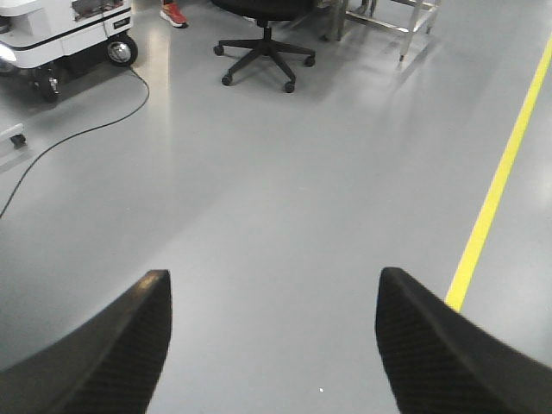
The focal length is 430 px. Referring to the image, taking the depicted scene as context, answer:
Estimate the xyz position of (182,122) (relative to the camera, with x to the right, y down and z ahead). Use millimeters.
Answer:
(-463, -348, 2119)

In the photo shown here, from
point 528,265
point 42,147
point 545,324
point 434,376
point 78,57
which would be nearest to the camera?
point 434,376

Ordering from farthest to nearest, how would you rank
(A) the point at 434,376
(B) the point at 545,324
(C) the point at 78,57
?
(C) the point at 78,57 → (B) the point at 545,324 → (A) the point at 434,376

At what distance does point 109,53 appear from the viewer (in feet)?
7.729

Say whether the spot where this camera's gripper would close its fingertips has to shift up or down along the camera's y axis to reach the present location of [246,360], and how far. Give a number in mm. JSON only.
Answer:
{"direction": "down", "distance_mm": 470}

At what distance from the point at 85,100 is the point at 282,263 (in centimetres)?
139.6

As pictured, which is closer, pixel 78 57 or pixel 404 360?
pixel 404 360

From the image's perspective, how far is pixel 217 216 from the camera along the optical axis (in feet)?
5.526

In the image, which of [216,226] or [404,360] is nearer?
[404,360]

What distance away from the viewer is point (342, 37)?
2995mm

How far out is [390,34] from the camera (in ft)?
10.140

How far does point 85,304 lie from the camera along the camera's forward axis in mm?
1369

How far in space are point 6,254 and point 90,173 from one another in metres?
0.462

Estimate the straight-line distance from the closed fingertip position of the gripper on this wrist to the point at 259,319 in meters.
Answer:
1.309

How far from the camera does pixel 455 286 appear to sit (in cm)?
152.8

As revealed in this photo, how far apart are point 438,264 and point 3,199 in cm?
167.7

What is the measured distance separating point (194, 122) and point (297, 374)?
1.327m

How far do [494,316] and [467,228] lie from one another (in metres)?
0.404

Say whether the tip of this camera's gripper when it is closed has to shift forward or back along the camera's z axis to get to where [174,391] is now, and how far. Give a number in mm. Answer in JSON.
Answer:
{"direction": "forward", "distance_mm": 1072}

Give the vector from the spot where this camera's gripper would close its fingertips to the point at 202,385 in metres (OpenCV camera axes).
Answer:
(-0.207, 0.514, 1.090)

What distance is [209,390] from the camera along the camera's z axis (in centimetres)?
120.2

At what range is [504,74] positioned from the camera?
276.9 cm

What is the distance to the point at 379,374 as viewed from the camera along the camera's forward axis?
1.276 meters

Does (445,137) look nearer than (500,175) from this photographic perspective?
No

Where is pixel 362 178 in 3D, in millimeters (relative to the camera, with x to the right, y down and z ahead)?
(392, -67, 1922)

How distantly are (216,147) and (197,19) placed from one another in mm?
1469

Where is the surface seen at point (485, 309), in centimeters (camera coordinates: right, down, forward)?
(71.6, 39.9, 146.9)
